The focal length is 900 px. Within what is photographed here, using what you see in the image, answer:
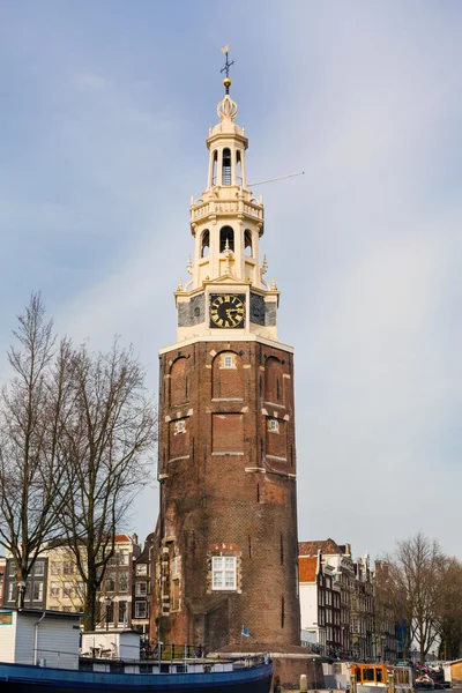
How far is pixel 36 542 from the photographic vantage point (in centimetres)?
3231

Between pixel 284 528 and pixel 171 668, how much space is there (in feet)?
55.0

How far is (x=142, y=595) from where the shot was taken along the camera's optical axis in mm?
73938

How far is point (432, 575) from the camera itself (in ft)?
248

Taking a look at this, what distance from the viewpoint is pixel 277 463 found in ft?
160

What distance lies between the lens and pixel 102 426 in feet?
122

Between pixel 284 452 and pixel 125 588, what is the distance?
3065 centimetres

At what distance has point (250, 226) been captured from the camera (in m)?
55.2

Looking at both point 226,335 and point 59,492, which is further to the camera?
point 226,335

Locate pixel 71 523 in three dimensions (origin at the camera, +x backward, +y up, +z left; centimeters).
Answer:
(-3719, -732, 660)

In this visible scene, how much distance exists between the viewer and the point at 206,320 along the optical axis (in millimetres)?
51031

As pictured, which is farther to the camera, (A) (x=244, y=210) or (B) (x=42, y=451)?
(A) (x=244, y=210)

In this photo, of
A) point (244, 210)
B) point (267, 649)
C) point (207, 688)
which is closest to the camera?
point (207, 688)

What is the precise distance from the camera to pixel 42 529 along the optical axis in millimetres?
31781

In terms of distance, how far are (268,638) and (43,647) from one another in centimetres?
2077

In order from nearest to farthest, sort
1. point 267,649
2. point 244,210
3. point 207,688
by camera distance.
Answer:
point 207,688, point 267,649, point 244,210

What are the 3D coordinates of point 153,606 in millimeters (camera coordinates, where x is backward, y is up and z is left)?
(-49031, -14172, 4242)

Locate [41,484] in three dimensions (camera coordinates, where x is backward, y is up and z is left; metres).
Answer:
(-33.81, -5.18, 7.13)

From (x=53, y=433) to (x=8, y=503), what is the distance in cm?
297

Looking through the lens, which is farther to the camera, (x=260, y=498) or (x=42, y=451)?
(x=260, y=498)

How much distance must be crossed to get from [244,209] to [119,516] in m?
23.7

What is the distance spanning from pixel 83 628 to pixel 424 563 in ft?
152

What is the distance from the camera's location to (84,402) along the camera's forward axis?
1463 inches
